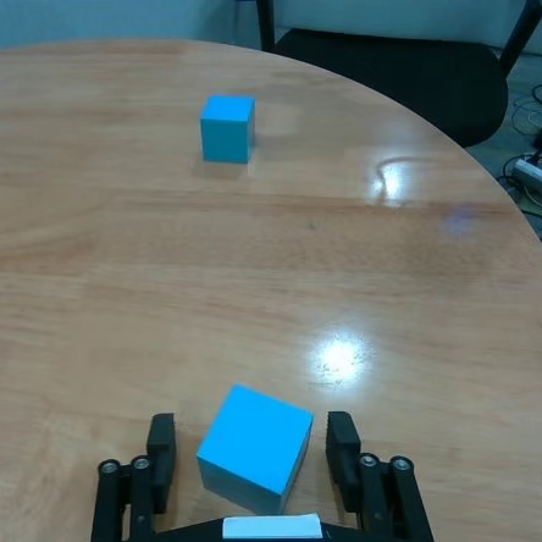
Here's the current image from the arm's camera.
How wide is the block where the fingers would close on it? In cm, please.
about 3.0 cm

The black chair vs the block, which is nearer the lens?
the block

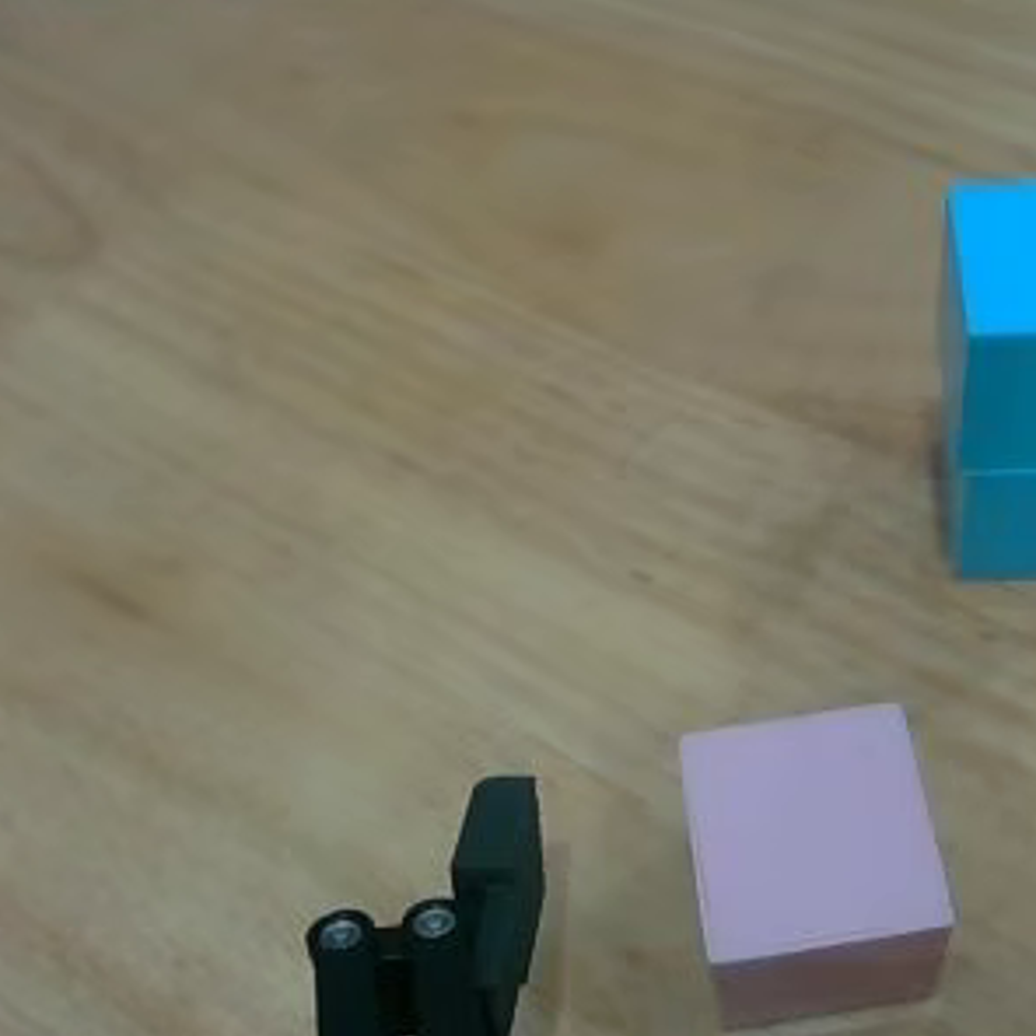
How wide is the pink block where the fingers would close on it? In cm, please.
about 2.9 cm

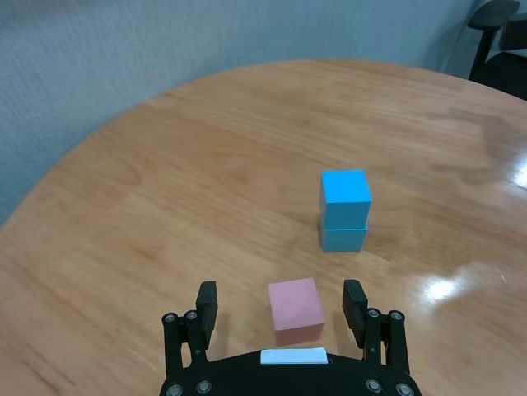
How wide is the pale pink cube where the fingers would close on it? In cm, please.
about 3.0 cm

